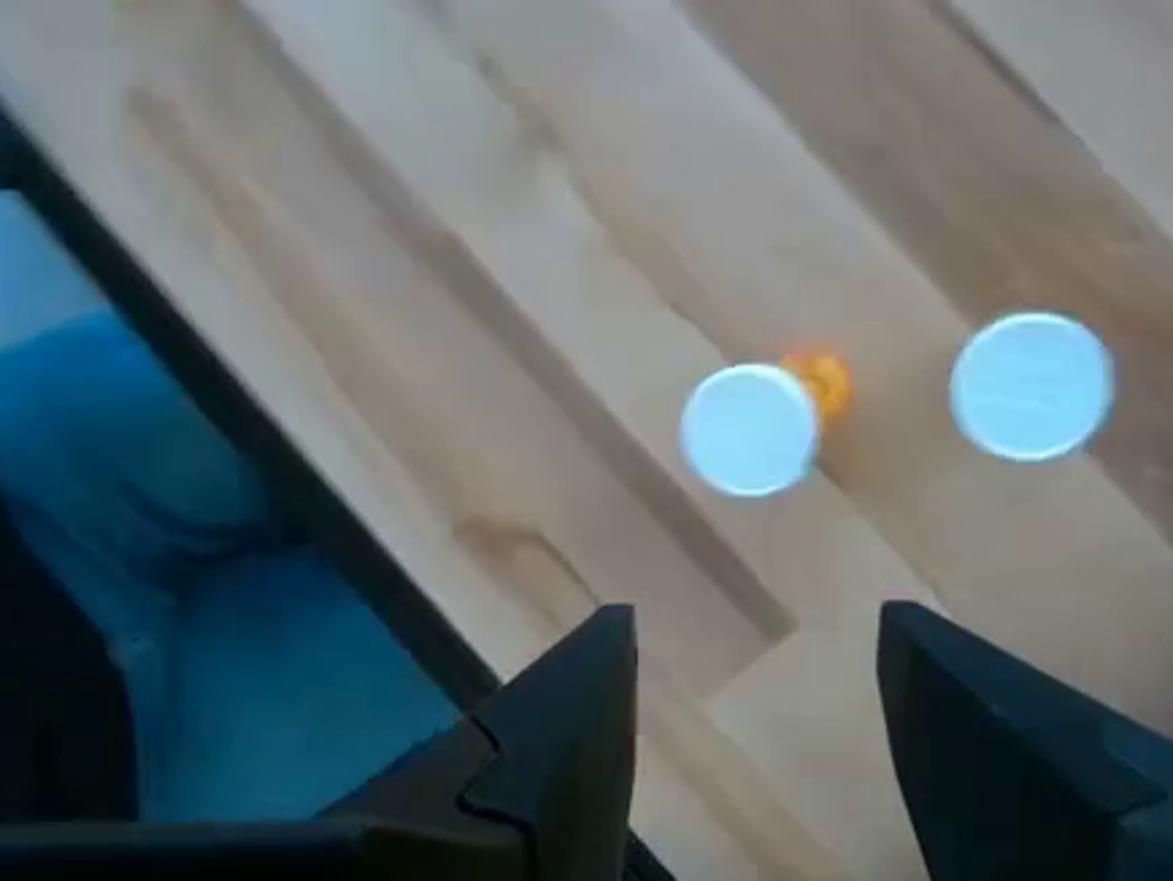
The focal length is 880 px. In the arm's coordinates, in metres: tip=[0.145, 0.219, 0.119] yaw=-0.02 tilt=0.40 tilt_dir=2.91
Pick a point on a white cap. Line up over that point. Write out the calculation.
White cap: pixel (752, 417)
Going straight down, the gripper lands at: (922, 430)
Offset right in the picture ≈ -0.025 m
Offset up in the picture ≈ 0.013 m
Picture right, in the arm's axes = (cos(yaw), sin(yaw)) = (cos(-0.02), sin(-0.02)) = (1.000, -0.020)
Picture up, in the arm's axes = (-sin(yaw), cos(yaw)) = (0.020, 1.000)
Move = offset right * picture right + offset up * picture up = -0.025 * (1.000, -0.020) + 0.013 * (0.020, 1.000) = (-0.025, 0.013) m
Target = tip + move = (0.145, 0.219) + (-0.025, 0.013) = (0.120, 0.232) m
Distance to move = sqrt((-0.025)^2 + 0.013^2) = 0.028 m
Lined up before moving (within 0.02 m)? 0.028 >= 0.02, so no
